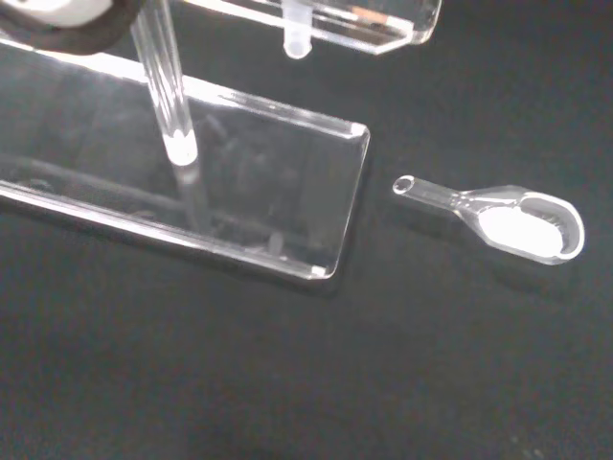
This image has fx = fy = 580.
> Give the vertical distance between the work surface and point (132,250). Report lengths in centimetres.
around 0.0cm
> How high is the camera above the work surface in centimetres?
around 30.2cm
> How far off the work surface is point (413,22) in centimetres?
around 18.2cm
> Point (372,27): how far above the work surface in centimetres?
around 17.9cm
